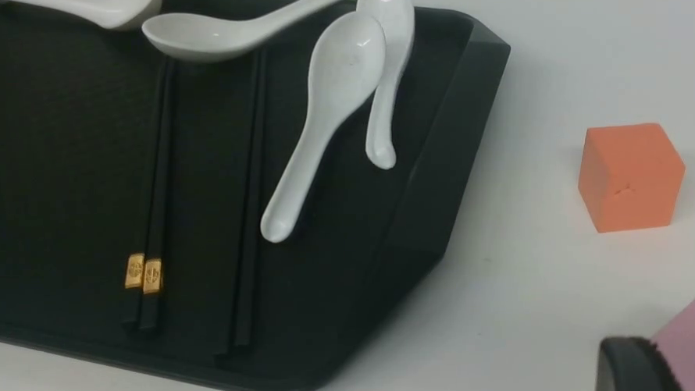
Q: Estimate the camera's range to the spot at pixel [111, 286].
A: 32.8 cm
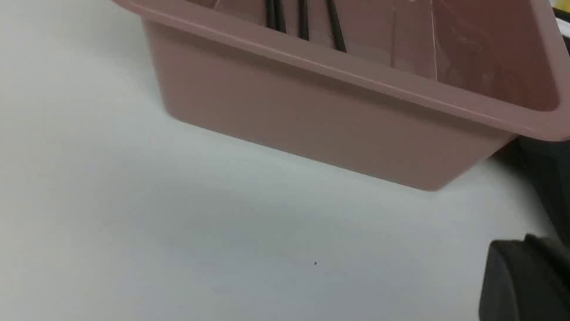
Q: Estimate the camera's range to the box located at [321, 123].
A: 25.4 cm
